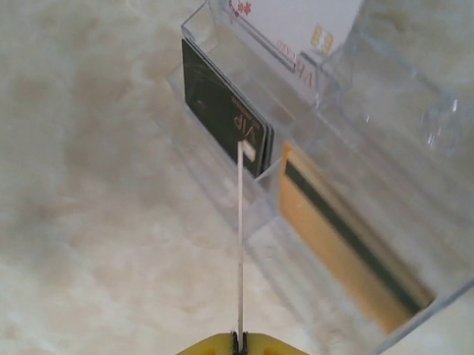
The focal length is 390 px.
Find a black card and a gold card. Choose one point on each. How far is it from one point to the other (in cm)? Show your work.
Black card: pixel (215, 102), depth ≈ 21.6 cm
Gold card: pixel (388, 293), depth ≈ 15.6 cm
Difference across the image ≈ 11.9 cm
Depth difference = 21.6 − 15.6 = 6.0 cm
Straight-line distance = √(difference across the image² + depth difference²) = √(11.9² + 6.0²) = 13.3 cm
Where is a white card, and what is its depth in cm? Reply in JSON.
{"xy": [294, 16], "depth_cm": 17.5}
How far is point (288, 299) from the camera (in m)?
0.228
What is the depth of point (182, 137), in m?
0.291
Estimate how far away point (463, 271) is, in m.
0.203
